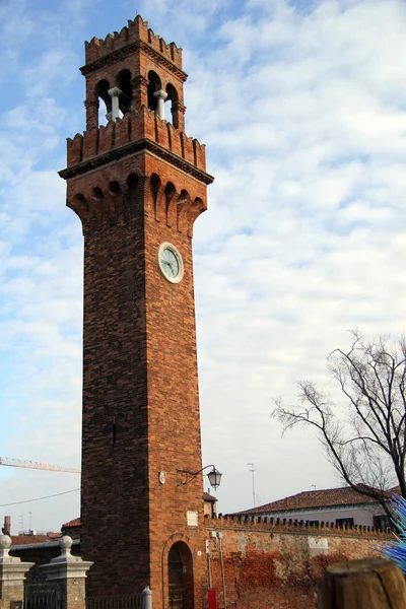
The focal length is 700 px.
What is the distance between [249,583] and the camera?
70.3ft

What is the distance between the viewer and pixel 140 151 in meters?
21.7

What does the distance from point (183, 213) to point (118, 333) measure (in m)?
5.02

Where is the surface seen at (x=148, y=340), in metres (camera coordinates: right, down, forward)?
(-1.57, 1.04, 20.30)

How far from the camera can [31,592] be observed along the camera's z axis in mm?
13320

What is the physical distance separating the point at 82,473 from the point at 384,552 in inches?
757

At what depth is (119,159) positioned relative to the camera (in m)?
22.1

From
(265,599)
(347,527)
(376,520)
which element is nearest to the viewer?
(265,599)

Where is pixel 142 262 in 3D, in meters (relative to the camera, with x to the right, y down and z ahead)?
(-1.81, -1.26, 21.00)

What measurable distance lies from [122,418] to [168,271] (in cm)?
493

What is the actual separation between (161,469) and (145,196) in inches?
324

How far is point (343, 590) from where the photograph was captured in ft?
4.25

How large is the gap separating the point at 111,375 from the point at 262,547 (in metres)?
7.55

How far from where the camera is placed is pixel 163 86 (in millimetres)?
23891

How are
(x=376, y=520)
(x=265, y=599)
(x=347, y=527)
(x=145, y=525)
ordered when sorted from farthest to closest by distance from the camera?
(x=376, y=520) → (x=347, y=527) → (x=265, y=599) → (x=145, y=525)

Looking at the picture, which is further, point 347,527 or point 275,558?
point 347,527

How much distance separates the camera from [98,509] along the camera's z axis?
64.7 feet

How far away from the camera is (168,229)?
2259 centimetres

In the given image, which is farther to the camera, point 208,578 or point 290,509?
point 290,509

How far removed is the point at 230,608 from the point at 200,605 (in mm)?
1352

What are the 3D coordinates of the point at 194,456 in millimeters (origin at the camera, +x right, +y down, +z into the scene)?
(-260, 4574, 21109)

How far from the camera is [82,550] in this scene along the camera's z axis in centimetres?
1992

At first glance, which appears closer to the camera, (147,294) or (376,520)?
(147,294)
